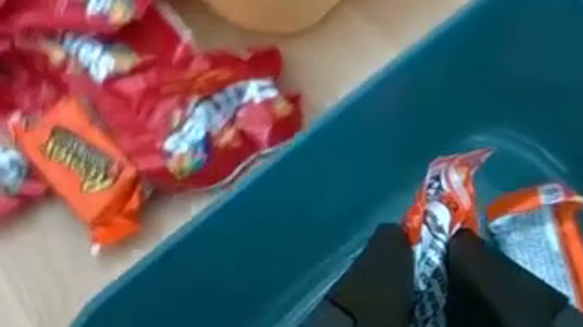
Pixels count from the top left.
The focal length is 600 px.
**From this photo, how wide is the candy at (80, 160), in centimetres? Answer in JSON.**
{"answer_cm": 2.9}

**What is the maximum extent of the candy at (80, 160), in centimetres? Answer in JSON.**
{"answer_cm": 5.9}

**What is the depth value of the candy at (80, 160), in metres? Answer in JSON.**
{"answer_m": 0.233}

